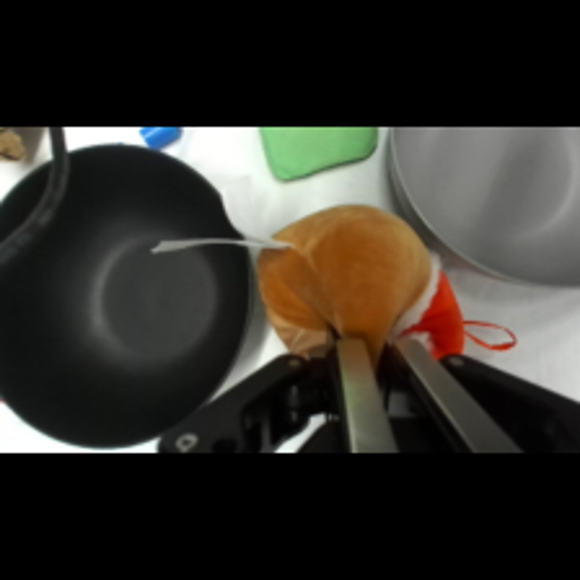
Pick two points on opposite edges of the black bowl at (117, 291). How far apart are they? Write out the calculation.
Physical span ≈ 17.6 cm
Edge pixels: (49, 433), (200, 177)
Span in pixels = √((200 − 49)² + (433 − 177)²) = 297 px
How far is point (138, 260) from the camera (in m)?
0.241
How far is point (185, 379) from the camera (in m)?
0.216
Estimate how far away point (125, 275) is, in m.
0.241
